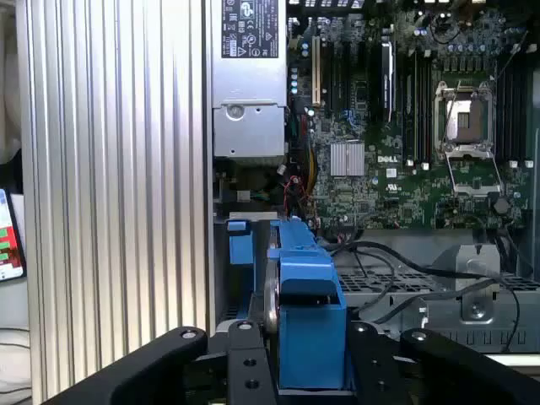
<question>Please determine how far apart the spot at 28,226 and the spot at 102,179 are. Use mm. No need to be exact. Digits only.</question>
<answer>132</answer>
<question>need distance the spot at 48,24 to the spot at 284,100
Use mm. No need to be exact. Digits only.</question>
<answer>391</answer>
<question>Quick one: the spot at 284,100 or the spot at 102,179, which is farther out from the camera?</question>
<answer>spot at 102,179</answer>
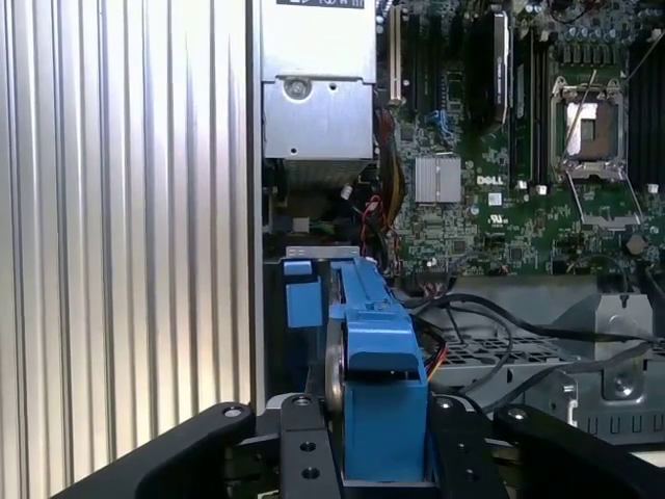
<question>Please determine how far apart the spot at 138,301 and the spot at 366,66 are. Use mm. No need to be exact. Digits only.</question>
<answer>301</answer>
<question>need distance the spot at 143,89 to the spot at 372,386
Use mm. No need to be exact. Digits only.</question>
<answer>385</answer>
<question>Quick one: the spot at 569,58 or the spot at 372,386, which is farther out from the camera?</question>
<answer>spot at 569,58</answer>
